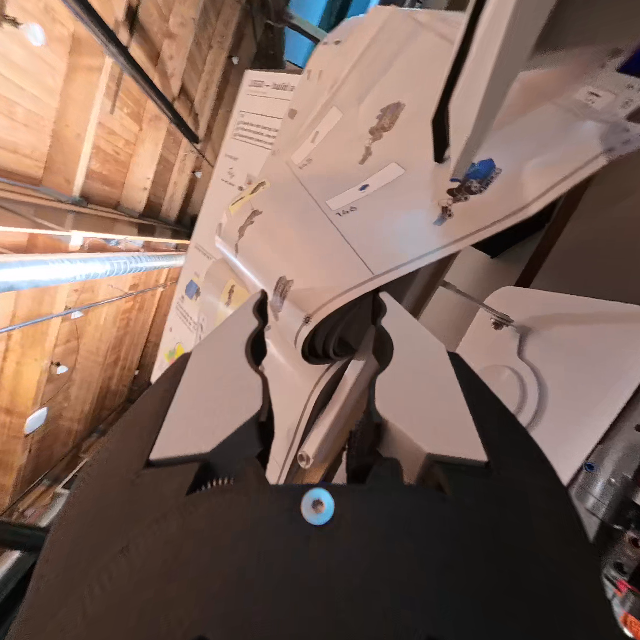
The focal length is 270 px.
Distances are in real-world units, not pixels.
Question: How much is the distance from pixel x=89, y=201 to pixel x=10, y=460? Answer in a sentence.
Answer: Pixel x=89, y=201 and pixel x=10, y=460 sit about 330.0 centimetres from each other.

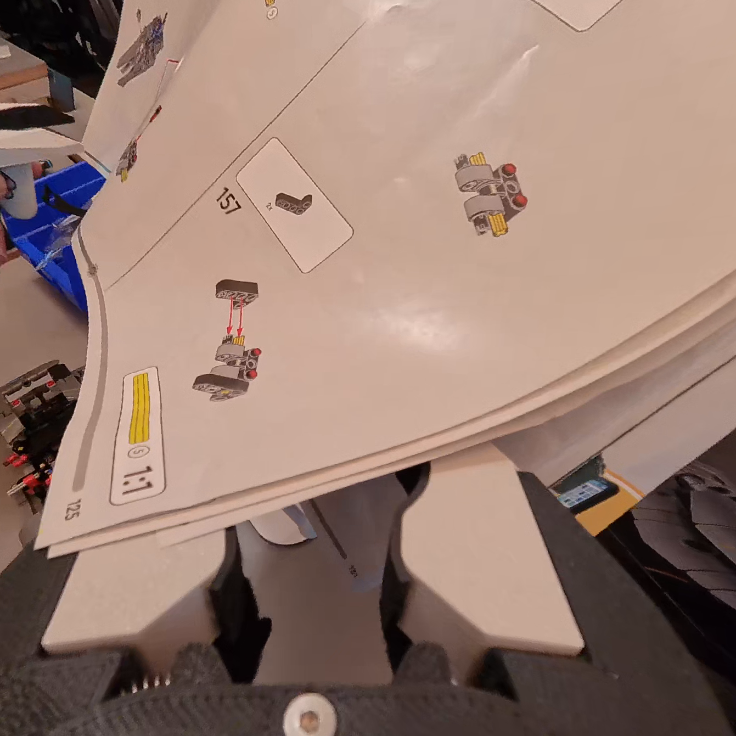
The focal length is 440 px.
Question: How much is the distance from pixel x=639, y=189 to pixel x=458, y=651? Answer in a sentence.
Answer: Pixel x=639, y=189 and pixel x=458, y=651 sit about 10.9 centimetres from each other.

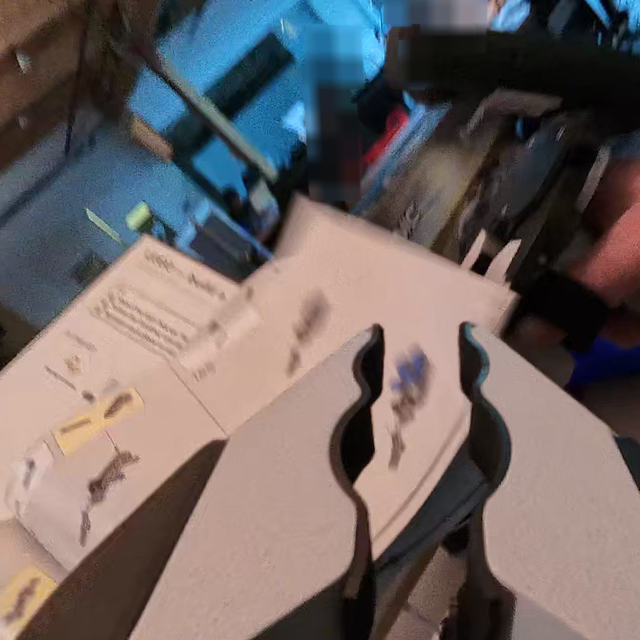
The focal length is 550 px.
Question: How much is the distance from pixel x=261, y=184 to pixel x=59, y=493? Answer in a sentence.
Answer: Pixel x=261, y=184 and pixel x=59, y=493 sit about 501.2 centimetres from each other.

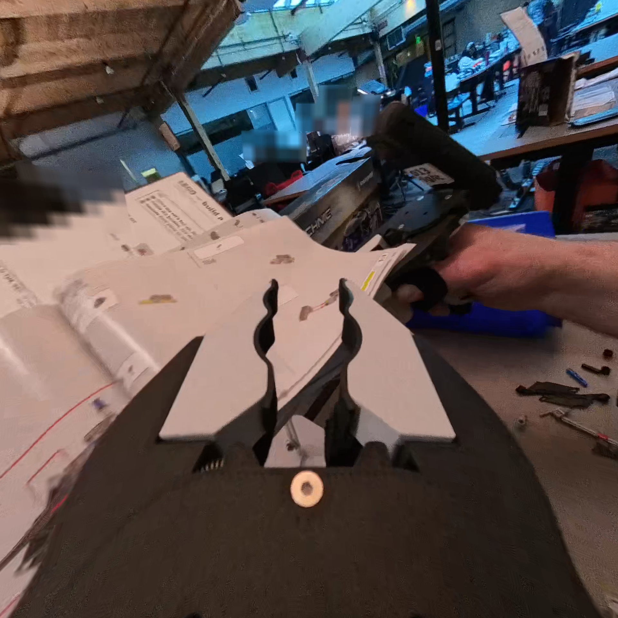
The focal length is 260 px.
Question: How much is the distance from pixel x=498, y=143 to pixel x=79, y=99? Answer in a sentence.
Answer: Pixel x=498, y=143 and pixel x=79, y=99 sit about 689.5 centimetres from each other.

